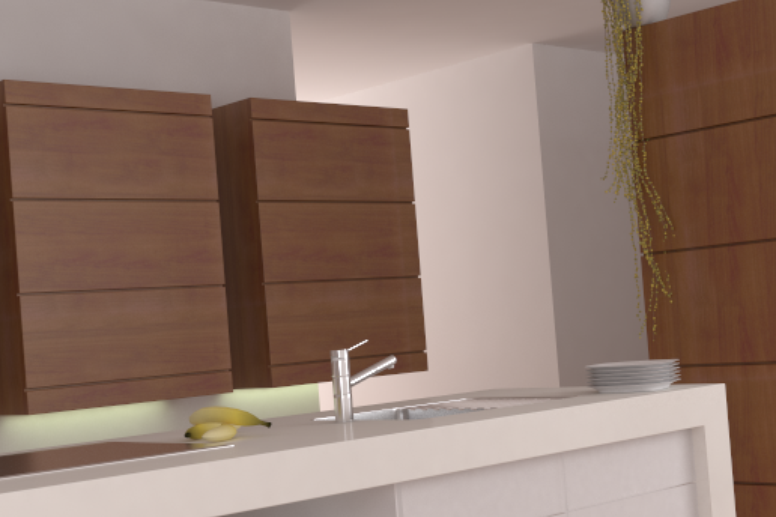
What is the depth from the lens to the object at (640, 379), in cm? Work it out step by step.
Edges: (588, 382), (679, 376)
Real size across the line of sight: about 23.8 cm
Size in the image = sqrt((679 - 588)^2 + (382 - 376)^2) = 91 px
Focal length: about 1330 px
Depth = focal length * real size / size in the image = 1330 * 23.8 / 91 = 347.8 cm
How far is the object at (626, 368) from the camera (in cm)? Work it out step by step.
Edges: (586, 371), (679, 367)
Real size across the line of sight: about 24.4 cm
Size in the image = sqrt((679 - 586)^2 + (371 - 367)^2) = 93 px
Depth = focal length * real size / size in the image = 1330 * 24.4 / 93 = 348.9 cm
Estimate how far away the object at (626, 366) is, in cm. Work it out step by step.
Edges: (585, 369), (679, 366)
Real size across the line of sight: about 24.5 cm
Size in the image = sqrt((679 - 585)^2 + (369 - 366)^2) = 94 px
Depth = focal length * real size / size in the image = 1330 * 24.5 / 94 = 346.6 cm
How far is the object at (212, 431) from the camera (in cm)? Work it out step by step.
Edges: (185, 432), (237, 432)
Real size across the line of sight: about 11.7 cm
Size in the image = 237 - 185 = 52 px
Depth = focal length * real size / size in the image = 1330 * 11.7 / 52 = 299.2 cm
